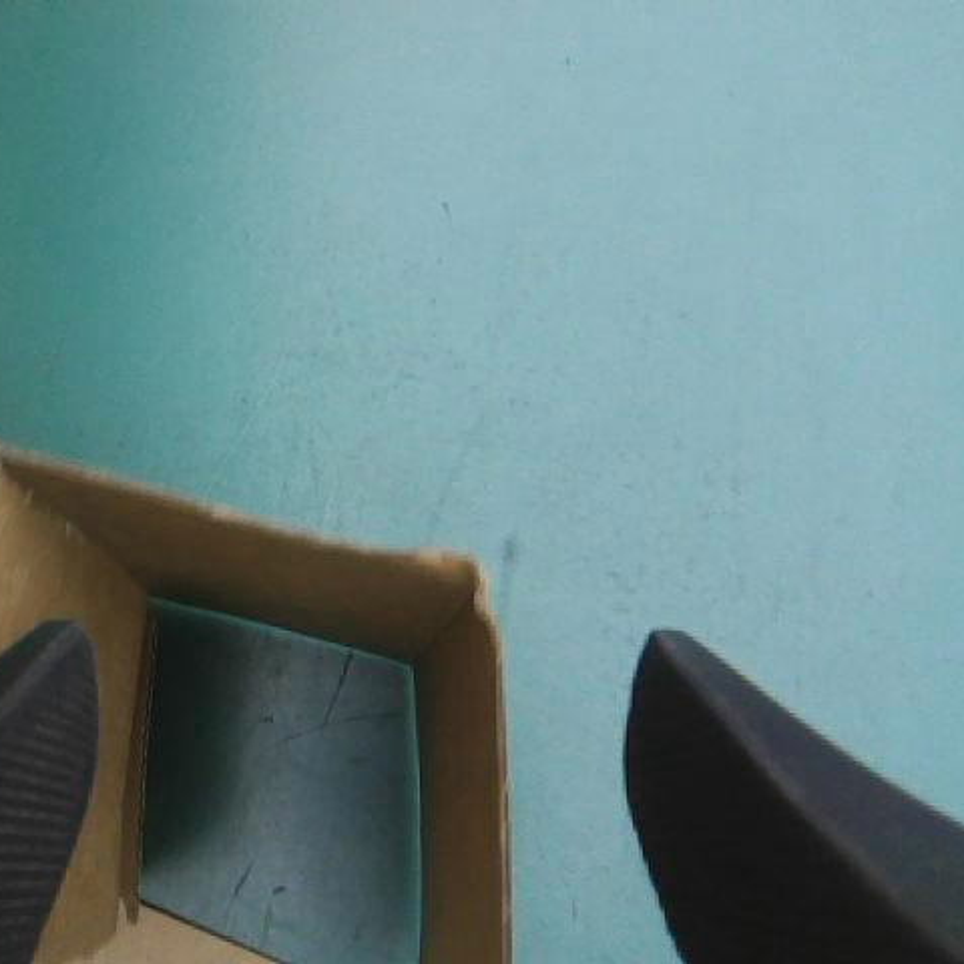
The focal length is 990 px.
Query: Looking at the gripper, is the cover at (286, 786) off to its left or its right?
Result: Left.
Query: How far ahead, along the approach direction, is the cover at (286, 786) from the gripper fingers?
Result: About 18.7 cm.
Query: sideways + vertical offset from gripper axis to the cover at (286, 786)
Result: 2.6 cm left / 17.1 cm down.
